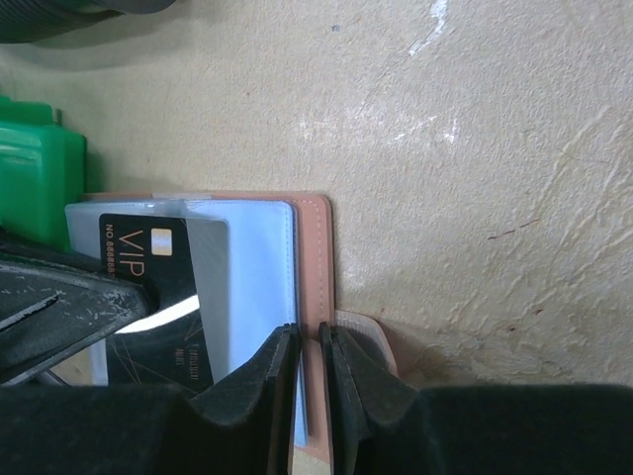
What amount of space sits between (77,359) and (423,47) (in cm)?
25.6

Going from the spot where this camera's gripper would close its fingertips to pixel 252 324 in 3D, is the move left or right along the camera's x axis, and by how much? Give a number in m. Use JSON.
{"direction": "left", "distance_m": 0.023}

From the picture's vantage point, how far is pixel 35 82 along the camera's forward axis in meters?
0.26

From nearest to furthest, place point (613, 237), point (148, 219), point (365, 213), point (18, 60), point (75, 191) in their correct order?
point (613, 237) → point (365, 213) → point (148, 219) → point (75, 191) → point (18, 60)

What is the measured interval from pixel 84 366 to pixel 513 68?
268 millimetres

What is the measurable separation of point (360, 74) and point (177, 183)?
102 millimetres

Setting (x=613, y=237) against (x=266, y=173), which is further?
(x=266, y=173)

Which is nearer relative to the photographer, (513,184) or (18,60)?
(513,184)

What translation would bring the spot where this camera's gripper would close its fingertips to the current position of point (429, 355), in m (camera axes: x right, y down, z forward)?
(0.038, 0.009, -0.012)

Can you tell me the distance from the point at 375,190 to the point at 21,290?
144 mm

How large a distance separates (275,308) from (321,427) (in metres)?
0.05

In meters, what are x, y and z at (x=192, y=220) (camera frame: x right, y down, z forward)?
(-0.051, -0.007, 0.175)

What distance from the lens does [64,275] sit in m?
0.17

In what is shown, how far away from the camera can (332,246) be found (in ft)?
0.49

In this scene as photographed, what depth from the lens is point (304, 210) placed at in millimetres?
153

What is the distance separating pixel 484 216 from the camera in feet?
0.39

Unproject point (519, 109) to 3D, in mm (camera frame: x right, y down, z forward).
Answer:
(51, -32, 108)

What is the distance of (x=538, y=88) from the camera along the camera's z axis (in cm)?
10.5

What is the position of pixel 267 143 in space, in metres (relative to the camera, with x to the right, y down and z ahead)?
(-0.018, -0.034, 0.159)

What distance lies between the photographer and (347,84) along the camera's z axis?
0.14 m

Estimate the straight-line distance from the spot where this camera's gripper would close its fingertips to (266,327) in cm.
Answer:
2.5

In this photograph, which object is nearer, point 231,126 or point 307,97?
point 307,97

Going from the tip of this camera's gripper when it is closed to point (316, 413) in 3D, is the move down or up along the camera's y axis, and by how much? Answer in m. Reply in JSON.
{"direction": "down", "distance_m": 0.039}

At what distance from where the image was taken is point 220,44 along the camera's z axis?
16.4cm

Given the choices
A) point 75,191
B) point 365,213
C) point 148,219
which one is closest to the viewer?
point 365,213

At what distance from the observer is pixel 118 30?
0.20m

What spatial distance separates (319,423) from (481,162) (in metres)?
0.11
